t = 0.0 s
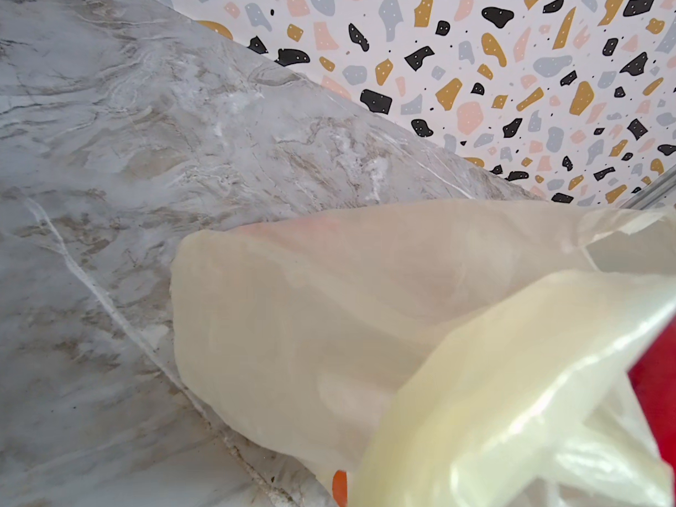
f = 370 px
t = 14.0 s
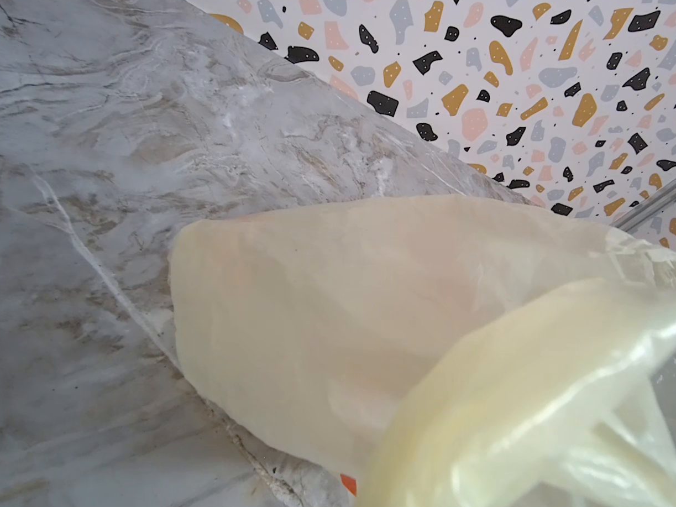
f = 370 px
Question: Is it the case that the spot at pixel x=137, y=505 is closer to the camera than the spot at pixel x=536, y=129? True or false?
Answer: True.

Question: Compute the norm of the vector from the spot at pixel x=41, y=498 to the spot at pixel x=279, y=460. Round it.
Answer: 13 cm.

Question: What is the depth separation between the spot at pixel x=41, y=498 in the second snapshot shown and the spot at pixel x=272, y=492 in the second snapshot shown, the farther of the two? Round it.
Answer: 4 cm.

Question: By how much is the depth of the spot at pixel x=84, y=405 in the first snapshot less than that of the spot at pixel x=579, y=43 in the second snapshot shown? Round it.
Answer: 29 cm.

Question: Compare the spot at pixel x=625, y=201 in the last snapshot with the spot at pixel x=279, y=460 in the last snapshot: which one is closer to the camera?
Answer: The spot at pixel x=279, y=460 in the last snapshot.

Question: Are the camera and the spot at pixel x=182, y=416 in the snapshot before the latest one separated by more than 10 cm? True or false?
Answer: True.

